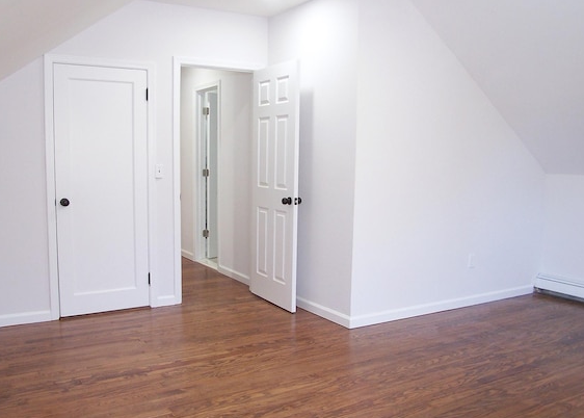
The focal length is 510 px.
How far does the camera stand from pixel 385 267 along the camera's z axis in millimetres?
4013

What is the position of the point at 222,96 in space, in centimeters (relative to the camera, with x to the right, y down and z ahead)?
(-75, -122, 553)

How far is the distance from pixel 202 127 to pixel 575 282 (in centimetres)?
430

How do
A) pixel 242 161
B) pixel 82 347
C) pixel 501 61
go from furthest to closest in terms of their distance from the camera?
1. pixel 242 161
2. pixel 501 61
3. pixel 82 347

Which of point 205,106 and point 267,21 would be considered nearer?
point 267,21

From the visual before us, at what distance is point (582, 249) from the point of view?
4.84 metres

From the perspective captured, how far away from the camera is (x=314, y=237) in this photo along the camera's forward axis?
4.22 meters

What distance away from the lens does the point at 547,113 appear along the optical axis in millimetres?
4317

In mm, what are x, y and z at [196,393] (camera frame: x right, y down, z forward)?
(-518, 1005, 2777)

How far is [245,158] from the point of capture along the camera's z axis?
5.20 meters

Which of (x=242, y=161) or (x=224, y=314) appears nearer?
(x=224, y=314)

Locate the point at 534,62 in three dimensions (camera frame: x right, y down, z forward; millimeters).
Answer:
(1847, -1111, 3899)

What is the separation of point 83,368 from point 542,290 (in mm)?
4260

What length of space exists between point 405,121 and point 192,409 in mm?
2616

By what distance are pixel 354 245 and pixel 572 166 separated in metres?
2.42

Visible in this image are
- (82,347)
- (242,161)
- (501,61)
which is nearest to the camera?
(82,347)

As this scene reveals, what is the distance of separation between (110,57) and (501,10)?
295 centimetres

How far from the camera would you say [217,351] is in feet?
11.1

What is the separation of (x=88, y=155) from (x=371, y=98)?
88.5 inches

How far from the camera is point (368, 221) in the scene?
3.89m

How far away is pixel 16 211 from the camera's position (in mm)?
3771

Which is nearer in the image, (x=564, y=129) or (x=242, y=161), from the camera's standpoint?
(x=564, y=129)

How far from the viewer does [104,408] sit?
8.54 ft
